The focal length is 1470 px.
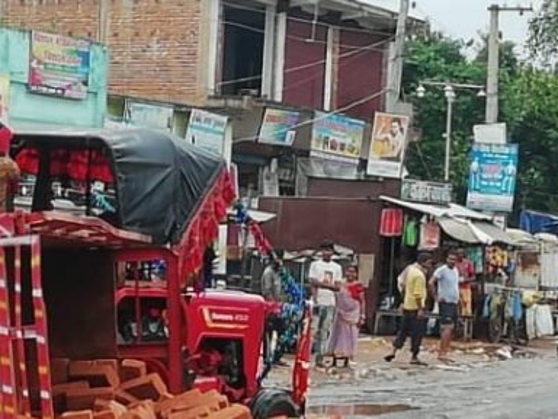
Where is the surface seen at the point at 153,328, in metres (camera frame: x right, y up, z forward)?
(-0.89, -0.84, 10.38)

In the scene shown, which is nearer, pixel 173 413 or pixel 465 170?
pixel 173 413

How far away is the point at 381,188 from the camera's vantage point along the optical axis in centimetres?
3087

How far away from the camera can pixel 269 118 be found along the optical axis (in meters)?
34.4

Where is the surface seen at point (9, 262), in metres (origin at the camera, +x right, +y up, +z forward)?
(-1.37, -0.27, 7.46)

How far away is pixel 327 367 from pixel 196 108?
36.4 ft

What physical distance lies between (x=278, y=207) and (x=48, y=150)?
19590 millimetres

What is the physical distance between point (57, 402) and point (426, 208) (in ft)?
71.2

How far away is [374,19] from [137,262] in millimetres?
29123

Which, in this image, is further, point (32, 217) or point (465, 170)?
point (465, 170)

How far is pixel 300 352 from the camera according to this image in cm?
1247

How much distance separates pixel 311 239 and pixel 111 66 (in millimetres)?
8994

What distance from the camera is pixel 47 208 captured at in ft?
35.9

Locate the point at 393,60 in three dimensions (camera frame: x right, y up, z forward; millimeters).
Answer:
(2958, 3863, 39139)

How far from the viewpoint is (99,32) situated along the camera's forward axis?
36.6m

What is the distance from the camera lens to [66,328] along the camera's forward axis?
9753 millimetres

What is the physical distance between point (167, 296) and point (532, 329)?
21145mm

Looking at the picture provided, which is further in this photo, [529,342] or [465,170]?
[465,170]

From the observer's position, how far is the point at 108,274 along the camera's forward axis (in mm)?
9767

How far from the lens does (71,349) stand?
31.8 ft

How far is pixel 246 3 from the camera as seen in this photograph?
116 ft

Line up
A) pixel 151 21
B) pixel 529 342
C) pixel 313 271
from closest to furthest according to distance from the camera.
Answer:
pixel 313 271
pixel 529 342
pixel 151 21

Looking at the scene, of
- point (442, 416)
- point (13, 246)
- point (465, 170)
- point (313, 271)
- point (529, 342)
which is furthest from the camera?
point (465, 170)
